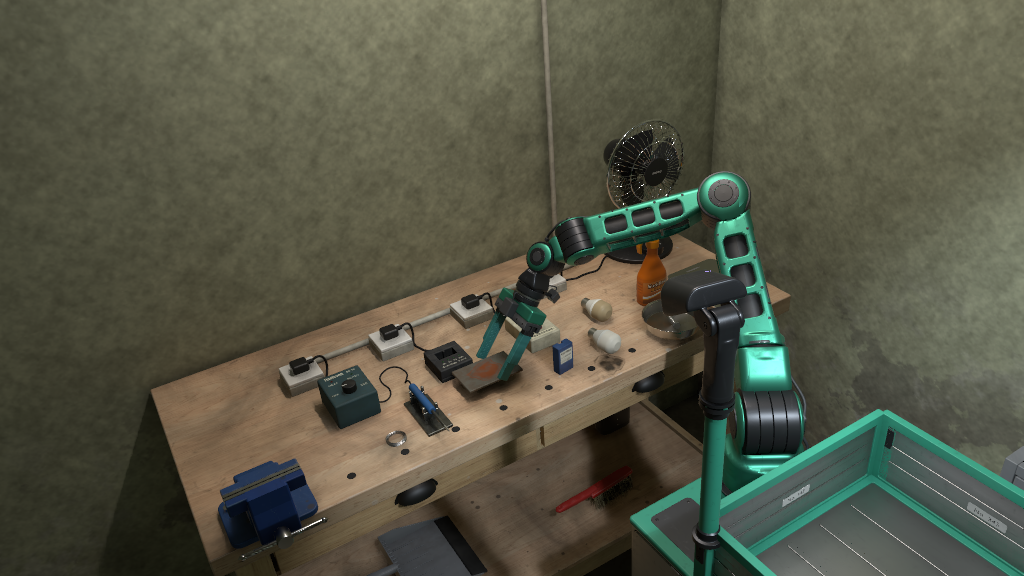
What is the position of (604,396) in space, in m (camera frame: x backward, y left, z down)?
(-1.842, -0.214, 0.251)

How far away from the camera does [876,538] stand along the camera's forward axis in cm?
143.6

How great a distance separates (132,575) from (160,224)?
3.265ft

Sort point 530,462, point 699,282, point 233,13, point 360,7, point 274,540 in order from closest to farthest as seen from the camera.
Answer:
point 699,282, point 274,540, point 233,13, point 360,7, point 530,462

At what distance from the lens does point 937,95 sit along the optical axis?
1.864 m

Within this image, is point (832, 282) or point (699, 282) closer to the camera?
point (699, 282)

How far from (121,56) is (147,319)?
1.957ft

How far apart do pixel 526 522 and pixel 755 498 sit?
41.33 inches

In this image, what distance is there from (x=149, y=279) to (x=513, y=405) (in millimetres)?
875

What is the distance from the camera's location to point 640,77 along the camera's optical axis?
230.4cm

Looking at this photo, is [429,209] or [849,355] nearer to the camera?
[429,209]

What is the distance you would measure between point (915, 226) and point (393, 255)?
135.1 cm

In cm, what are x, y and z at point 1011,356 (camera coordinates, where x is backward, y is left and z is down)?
(-191.7, -120.5, 16.5)

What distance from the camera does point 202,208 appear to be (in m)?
1.802

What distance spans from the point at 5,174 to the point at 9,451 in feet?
2.148

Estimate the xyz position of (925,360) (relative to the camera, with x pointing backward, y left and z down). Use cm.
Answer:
(-213.6, -111.1, 19.5)

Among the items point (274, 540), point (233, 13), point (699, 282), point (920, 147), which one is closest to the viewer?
point (699, 282)

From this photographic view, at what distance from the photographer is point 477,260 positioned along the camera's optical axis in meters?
2.274

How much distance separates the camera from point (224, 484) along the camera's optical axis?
5.317 feet

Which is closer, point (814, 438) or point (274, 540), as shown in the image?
point (274, 540)

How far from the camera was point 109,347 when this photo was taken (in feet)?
5.987

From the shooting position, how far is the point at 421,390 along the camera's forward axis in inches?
70.11

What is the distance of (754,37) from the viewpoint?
228.2 cm
